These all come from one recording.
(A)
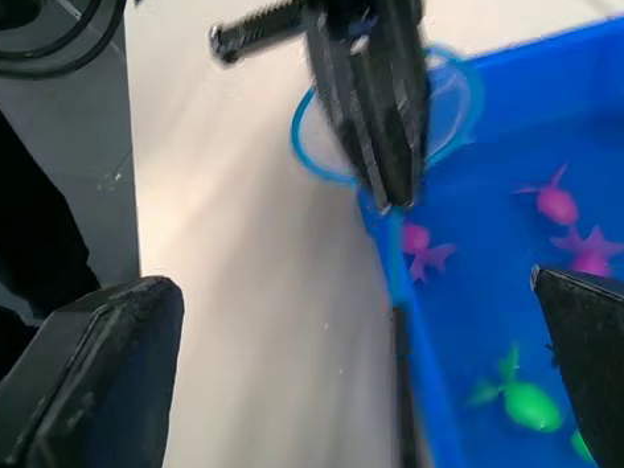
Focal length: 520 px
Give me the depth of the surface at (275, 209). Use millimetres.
359
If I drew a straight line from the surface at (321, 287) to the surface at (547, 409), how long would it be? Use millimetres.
142
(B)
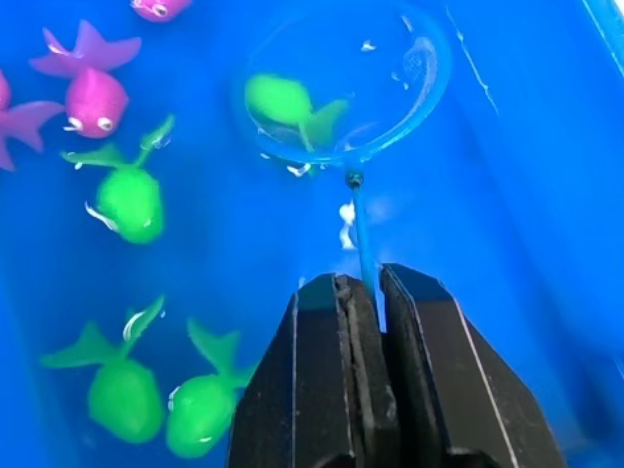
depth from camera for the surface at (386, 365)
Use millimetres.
74
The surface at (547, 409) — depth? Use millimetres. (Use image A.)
211
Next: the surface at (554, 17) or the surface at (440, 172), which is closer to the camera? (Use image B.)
surface at (554, 17)
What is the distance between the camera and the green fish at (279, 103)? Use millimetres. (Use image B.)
164
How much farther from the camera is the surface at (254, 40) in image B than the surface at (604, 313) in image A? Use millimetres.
108
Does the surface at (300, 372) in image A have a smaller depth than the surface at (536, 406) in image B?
no
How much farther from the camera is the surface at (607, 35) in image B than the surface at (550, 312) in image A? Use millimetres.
25
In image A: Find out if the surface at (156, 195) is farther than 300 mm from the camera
yes
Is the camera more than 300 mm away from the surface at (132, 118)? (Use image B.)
no
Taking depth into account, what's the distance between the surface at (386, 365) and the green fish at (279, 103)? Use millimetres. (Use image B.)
110
